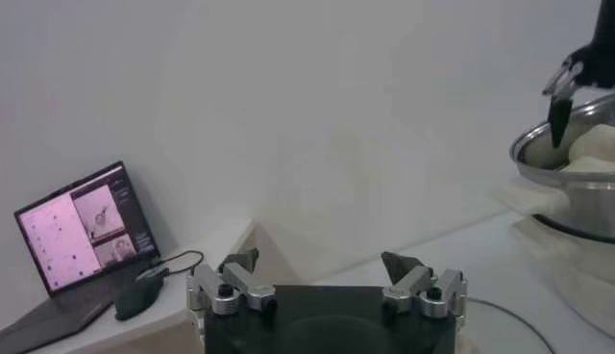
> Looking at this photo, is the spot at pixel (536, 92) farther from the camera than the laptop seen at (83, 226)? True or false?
False
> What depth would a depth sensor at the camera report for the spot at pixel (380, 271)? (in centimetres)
69.3
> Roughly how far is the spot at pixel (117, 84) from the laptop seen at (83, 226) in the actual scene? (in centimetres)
36.6
